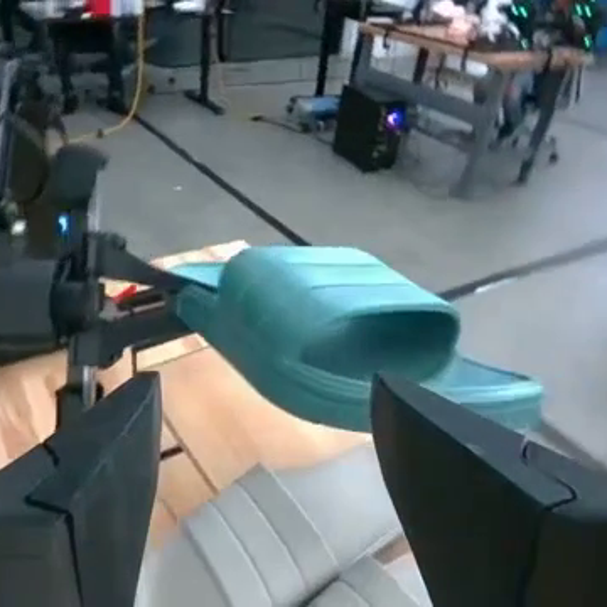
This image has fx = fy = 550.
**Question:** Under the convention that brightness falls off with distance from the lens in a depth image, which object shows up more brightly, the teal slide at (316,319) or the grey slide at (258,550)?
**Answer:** The teal slide

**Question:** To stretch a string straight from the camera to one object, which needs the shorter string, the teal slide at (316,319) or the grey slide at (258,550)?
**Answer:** The teal slide

